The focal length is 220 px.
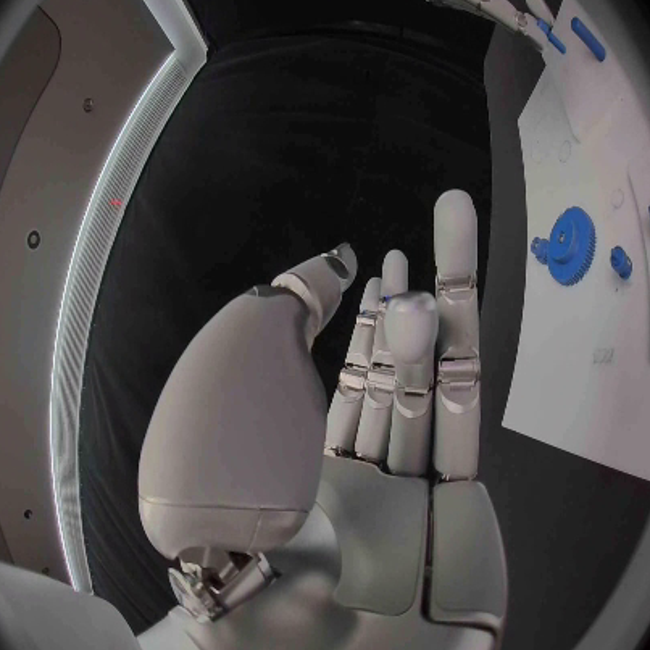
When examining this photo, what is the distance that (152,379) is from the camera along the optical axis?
2.276 feet

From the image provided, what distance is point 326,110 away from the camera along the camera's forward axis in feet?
2.14

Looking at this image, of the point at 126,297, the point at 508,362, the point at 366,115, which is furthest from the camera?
the point at 126,297

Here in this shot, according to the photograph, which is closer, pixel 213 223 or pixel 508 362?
pixel 508 362

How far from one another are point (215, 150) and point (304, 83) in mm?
435

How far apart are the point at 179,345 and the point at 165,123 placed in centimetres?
120.9

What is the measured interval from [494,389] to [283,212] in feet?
2.11

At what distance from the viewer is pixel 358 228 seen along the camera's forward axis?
60.6 centimetres

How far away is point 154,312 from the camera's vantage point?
73.0 cm

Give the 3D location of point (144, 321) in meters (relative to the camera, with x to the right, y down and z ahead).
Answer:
(-0.756, -0.014, 0.737)

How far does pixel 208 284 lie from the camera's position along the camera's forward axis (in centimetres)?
68.3

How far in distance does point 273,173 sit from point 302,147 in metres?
0.12

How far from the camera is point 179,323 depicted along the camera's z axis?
2.279ft

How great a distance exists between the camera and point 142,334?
0.73 meters

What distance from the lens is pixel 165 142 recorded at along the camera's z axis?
886 millimetres

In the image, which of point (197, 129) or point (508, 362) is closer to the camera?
point (508, 362)

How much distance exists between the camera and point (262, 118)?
720mm

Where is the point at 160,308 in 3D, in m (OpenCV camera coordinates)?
(-0.648, -0.054, 0.724)

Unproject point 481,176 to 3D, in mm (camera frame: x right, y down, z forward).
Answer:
(505, -379, 548)

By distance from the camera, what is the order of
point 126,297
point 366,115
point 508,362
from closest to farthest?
point 508,362 < point 366,115 < point 126,297

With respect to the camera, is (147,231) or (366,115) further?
(147,231)

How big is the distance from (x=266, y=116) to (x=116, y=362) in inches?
43.59

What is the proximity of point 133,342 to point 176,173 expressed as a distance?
662mm
